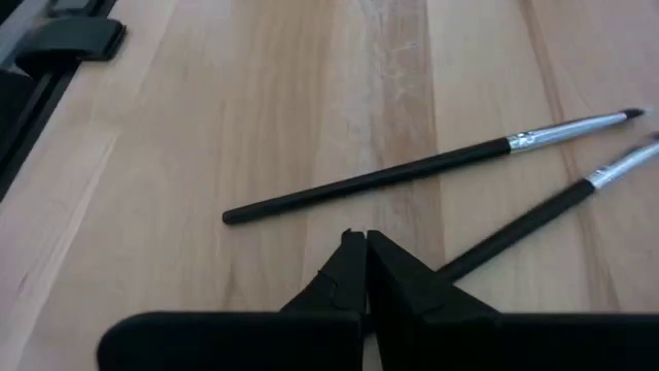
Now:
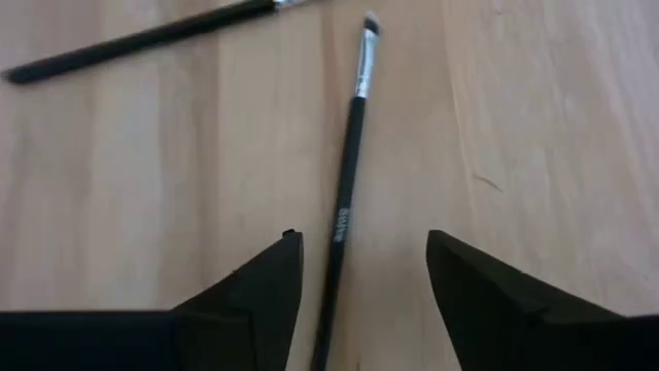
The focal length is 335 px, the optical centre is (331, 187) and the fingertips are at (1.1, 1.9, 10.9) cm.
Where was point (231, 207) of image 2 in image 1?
out of view
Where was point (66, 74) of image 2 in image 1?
[277, 215]
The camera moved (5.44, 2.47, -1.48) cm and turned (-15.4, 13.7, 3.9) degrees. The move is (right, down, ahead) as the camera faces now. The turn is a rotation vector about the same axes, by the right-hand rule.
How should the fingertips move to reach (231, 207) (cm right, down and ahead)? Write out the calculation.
In image 1: out of view, so can't triangulate
Estimated depth ≈ 12.3 cm
Right of the camera = (x − centre x) × depth ÷ focal length = (231 − 331) × 12.3 ÷ 335 = -3.7 cm
Down from the camera = (y − centre y) × depth ÷ focal length = (207 − 187) × 12.3 ÷ 335 = 0.7 cm
Offset = (right, down, depth) − fingertips = (-3.7, 0.7, 12.3) − (1.1, 1.9, 10.9) = (-4.8, -1.2, 1.4) cm
Would closing now pinch that exact spot? no
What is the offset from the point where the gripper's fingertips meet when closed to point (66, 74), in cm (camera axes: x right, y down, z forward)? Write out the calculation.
In image 1: (277, 215)
Lens distortion: small
Without the rotation = (277, 215) rotated by (15.4, -13.7, -3.9) degrees = (187, 129)
Shift in x = 187 − 66 = 121 px
Pixels from centre = 187 − 331 = -144 px
Depth = (focal length × move right − pixels from centre × move ahead) ÷ shift = (335 × 5.44 − (-144) × (-1.48)) ÷ 121 = (1822.4 − 213.12) ÷ 121 = 1609.28 ÷ 121 = 13.3 cm
Right of the camera = (x − centre x) × depth ÷ focal length = (66 − 331) × 13.3 ÷ 335 = -10.5 cm
Down from the camera = (y − centre y) × depth ÷ focal length = (74 − 187) × 13.3 ÷ 335 = -4.5 cm
Offset = (right, down, depth) − fingertips = (-10.5, -4.5, 13.3) − (1.1, 1.9, 10.9) = (-11.6, -6.4, 2.4) cm
Would closing now pinch that exact spot? no
